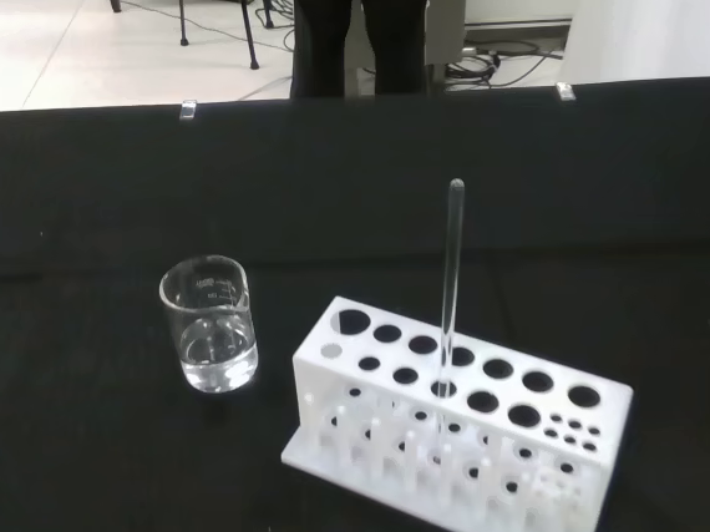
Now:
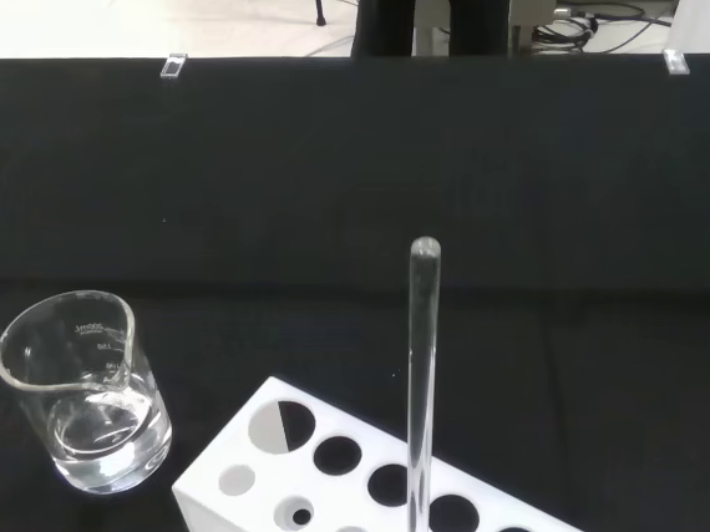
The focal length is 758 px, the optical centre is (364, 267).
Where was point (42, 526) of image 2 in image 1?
[184, 414]
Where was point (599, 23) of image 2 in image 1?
[501, 58]
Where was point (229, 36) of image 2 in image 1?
[171, 82]
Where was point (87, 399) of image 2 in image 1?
[217, 321]
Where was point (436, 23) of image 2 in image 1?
[360, 64]
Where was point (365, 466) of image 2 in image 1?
[405, 337]
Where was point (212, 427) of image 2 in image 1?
[283, 349]
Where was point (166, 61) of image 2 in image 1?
[181, 107]
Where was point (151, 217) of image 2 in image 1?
[202, 221]
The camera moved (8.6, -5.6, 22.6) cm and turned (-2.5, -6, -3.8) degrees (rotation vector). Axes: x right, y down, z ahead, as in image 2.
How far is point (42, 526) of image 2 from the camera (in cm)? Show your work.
Same point in image 1: (184, 414)
Lens distortion: small
Without the rotation = (184, 414) rotated by (2.5, 6, 3.8) degrees = (259, 368)
Disparity in x = 259 - 42 = 217 px
Pixels from centre = 259 - 364 = -105 px
Depth = (focal length * move right - pixels from centre * move ahead) / disparity = (758 * 8.6 - (-105) * 22.6) / 217 = (6518.8 - (-2373)) / 217 = 8891.8 / 217 = 41.0 cm
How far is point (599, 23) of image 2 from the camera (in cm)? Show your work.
Same point in image 1: (501, 58)
Lens distortion: small
Without the rotation = (501, 58) rotated by (2.5, 6, 3.8) degrees = (603, 29)
Disparity in y = 29 - 23 = 6 px, too small to triangulate
Depth by eye ~ 245.1 cm
